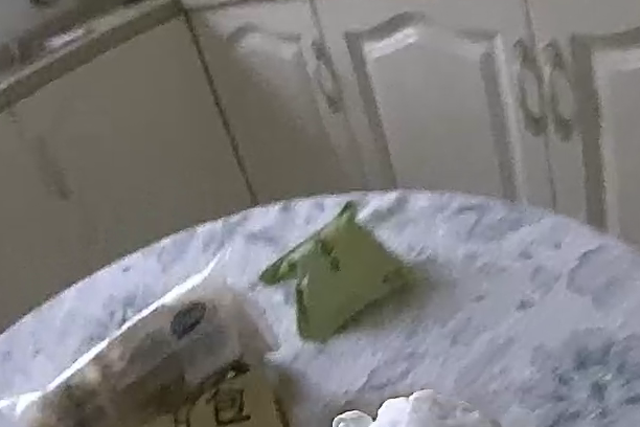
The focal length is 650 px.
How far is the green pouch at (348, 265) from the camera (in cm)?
35.9
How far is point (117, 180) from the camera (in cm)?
114.8
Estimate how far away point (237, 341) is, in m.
0.289
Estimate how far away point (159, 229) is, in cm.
124.6
